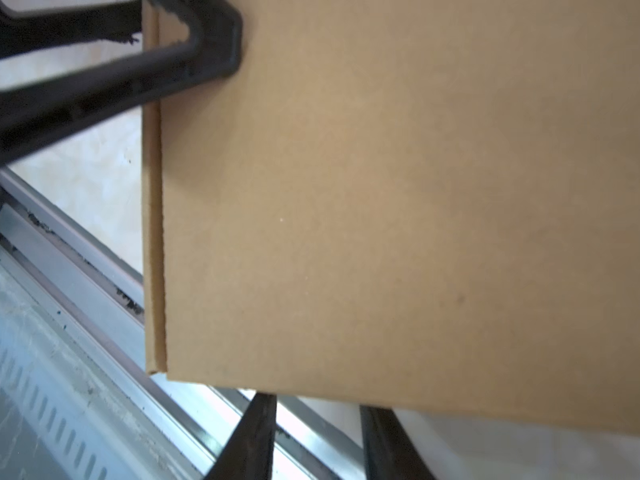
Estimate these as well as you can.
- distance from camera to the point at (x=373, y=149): 72 millimeters.
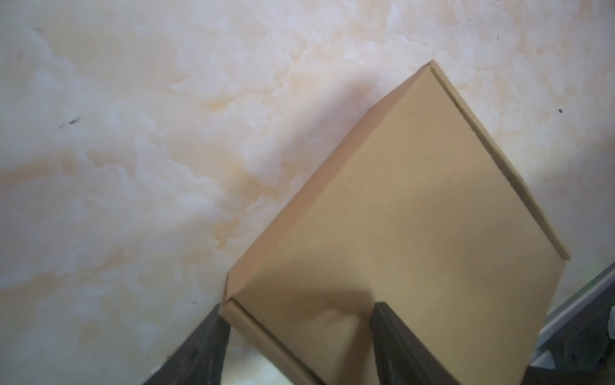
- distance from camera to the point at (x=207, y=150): 125 millimeters.
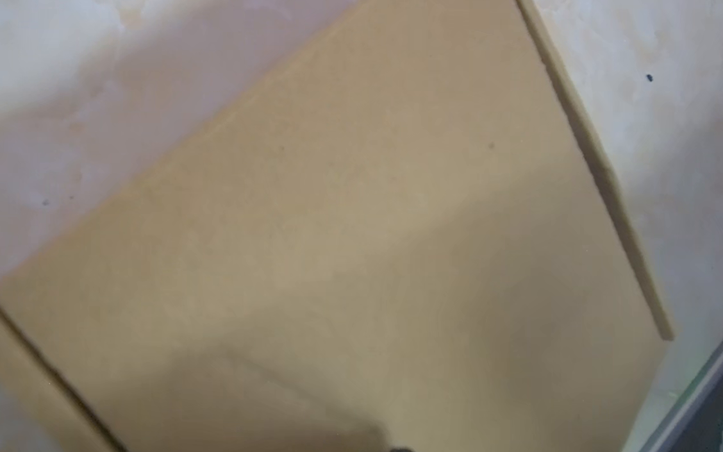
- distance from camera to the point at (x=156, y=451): 65 millimeters.
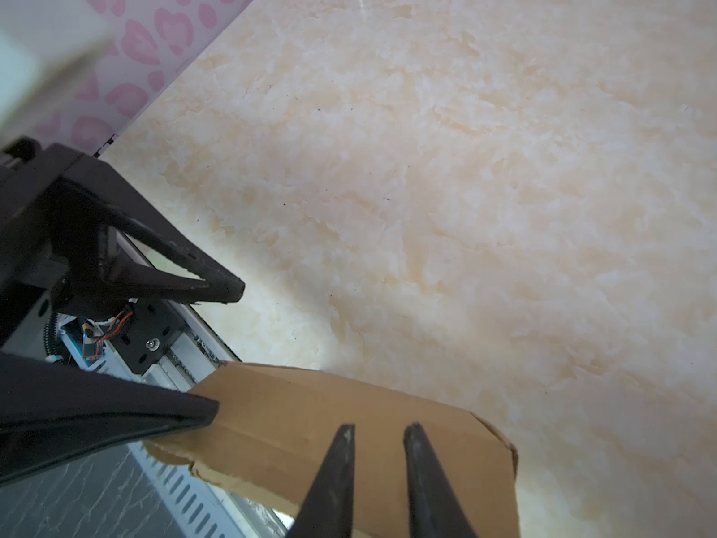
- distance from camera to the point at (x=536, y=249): 296 millimeters.
